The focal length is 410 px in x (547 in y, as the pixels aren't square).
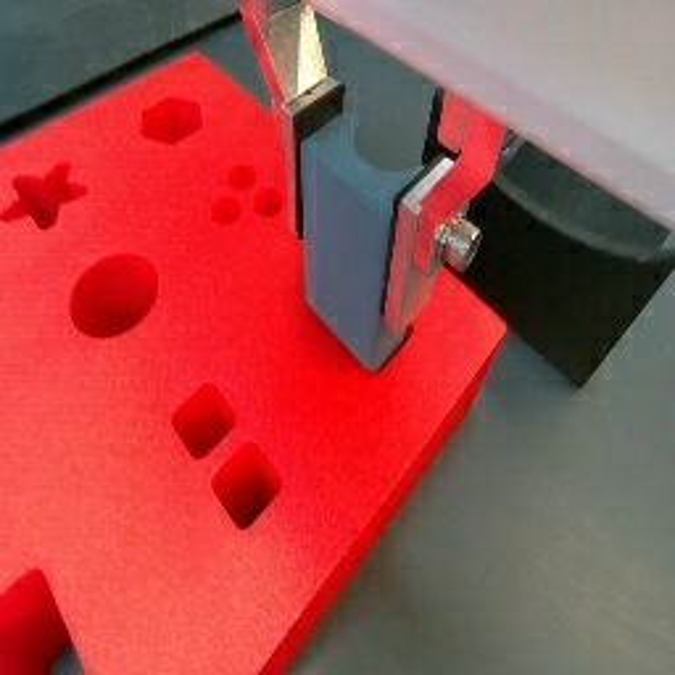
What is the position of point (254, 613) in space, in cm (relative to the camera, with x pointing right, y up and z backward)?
(-2.2, -5.9, -11.9)

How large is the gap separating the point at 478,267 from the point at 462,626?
0.452 feet

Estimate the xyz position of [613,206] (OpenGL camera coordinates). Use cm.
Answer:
(17.4, 6.2, -25.1)

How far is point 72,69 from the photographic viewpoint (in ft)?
1.017

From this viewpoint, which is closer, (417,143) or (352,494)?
(352,494)

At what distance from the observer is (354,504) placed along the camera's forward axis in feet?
0.443

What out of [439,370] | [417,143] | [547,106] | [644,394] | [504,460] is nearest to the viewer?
[547,106]

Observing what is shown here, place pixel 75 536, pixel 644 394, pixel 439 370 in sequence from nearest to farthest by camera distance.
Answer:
pixel 75 536, pixel 439 370, pixel 644 394

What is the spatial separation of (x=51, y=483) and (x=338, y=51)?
1.110 ft

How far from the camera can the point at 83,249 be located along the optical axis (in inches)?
7.09

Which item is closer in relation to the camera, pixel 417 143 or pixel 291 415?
pixel 291 415

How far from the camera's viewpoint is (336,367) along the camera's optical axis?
0.158 m

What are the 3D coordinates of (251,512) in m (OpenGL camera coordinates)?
(-0.032, -0.053, -0.168)

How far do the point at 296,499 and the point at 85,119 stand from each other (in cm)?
19.8

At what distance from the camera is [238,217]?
20.2 cm

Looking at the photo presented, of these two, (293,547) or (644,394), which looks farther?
(644,394)

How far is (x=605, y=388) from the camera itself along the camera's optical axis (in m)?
0.217

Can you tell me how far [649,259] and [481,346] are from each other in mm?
74

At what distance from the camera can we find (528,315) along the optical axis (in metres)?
0.220

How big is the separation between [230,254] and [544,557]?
168 millimetres

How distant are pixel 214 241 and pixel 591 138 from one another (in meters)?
0.153

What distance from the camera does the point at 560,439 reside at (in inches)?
7.97

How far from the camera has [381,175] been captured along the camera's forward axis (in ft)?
0.392
